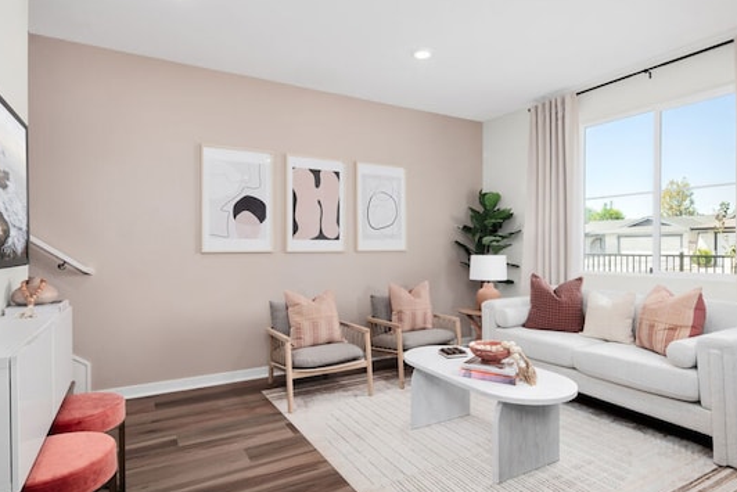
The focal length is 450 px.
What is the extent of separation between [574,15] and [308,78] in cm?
224

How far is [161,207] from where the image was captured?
3.75m

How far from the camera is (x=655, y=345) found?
2.96 metres

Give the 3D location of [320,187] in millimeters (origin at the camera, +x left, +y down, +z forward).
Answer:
(463, -567, 4400)

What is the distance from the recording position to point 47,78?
11.1 ft

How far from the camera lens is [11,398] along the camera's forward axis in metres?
1.24

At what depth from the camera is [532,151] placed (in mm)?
4730

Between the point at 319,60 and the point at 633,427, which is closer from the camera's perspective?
the point at 633,427

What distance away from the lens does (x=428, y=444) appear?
2.69 metres

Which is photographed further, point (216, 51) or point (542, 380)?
point (216, 51)

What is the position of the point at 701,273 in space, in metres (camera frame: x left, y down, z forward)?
(-2.70, 0.23, 3.53)

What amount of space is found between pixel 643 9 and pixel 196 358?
4.23 meters

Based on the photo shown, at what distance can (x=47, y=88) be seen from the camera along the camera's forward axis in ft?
11.1

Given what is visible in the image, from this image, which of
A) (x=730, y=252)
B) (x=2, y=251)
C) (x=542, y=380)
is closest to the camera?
(x=2, y=251)

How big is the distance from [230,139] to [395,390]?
103 inches

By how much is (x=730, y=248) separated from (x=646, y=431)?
1.66 metres

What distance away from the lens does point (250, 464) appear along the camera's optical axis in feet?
8.19

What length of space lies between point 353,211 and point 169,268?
1810 mm

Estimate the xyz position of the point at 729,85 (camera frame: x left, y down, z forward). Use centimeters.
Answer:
(-272, -121, 331)

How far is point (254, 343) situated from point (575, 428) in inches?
106

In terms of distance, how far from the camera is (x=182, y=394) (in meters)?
3.68

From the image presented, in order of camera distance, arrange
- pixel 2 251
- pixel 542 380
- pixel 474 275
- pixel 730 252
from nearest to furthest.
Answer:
pixel 2 251 < pixel 542 380 < pixel 730 252 < pixel 474 275

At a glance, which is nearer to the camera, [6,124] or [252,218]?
[6,124]
